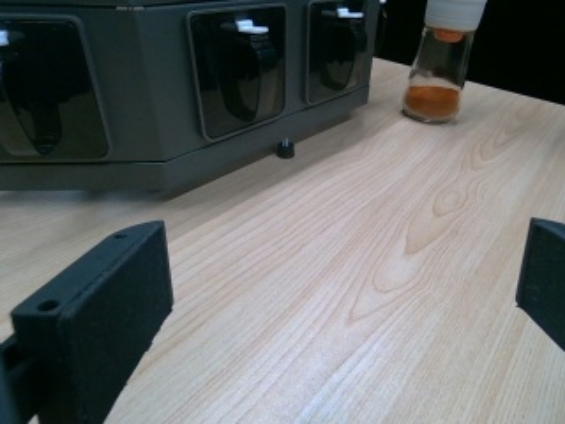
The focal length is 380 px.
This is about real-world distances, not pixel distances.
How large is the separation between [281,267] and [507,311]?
0.455 ft

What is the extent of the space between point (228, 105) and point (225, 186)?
6.8cm

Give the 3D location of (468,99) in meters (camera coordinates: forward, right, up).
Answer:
(0.561, 0.281, 0.169)

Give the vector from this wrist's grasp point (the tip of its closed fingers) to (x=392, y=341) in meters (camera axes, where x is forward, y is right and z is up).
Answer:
(0.087, 0.043, -0.061)

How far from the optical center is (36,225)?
0.269 meters

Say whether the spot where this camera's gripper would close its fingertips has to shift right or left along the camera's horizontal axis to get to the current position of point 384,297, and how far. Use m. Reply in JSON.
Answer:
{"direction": "right", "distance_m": 0.045}

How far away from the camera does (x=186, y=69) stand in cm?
25.8

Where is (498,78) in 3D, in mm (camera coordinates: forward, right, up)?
(795, 465, 287)

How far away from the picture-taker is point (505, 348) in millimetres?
199

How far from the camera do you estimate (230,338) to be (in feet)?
0.651

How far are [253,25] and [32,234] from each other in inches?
8.17

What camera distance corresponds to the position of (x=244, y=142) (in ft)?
1.072

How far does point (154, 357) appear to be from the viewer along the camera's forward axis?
0.187m

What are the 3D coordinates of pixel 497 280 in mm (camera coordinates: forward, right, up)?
(242, 140, -44)

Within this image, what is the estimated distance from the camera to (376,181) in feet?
1.129

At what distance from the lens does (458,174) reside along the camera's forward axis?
0.361 metres

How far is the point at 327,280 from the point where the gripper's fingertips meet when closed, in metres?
0.130

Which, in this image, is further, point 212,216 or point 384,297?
point 212,216

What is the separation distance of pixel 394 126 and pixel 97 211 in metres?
0.332

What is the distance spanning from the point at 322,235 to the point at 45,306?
8.67 inches

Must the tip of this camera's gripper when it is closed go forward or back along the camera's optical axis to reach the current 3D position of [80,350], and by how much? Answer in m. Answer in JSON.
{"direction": "back", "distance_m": 0.049}

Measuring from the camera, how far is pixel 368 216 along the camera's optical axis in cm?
29.7

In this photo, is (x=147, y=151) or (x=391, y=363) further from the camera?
(x=147, y=151)

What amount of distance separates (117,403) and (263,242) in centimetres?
12.9

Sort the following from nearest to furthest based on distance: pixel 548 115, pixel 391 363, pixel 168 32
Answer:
1. pixel 391 363
2. pixel 168 32
3. pixel 548 115

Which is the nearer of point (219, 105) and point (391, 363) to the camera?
point (391, 363)

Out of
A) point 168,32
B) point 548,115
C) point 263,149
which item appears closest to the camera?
point 168,32
